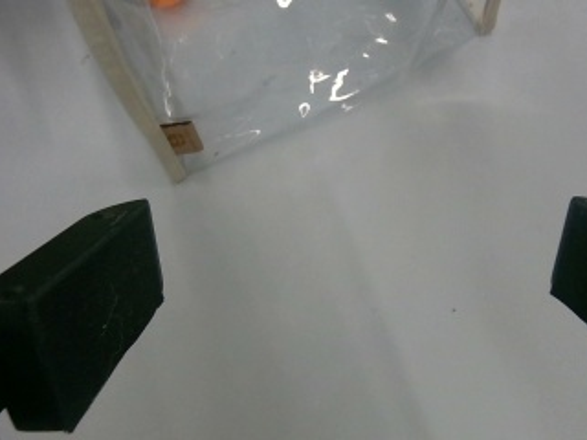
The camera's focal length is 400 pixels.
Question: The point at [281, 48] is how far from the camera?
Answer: 28.6cm.

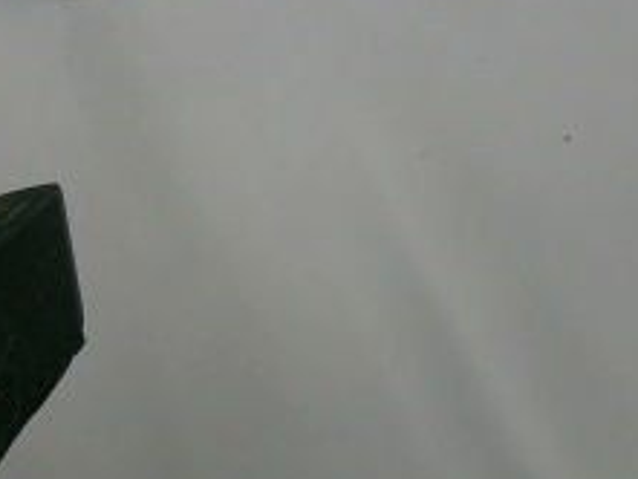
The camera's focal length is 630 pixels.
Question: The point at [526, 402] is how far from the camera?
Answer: 19.7cm.

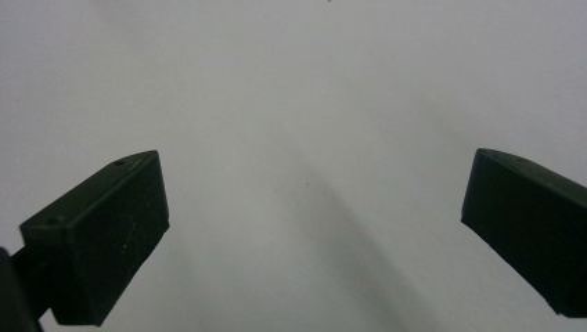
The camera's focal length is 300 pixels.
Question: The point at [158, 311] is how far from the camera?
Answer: 15.0cm.

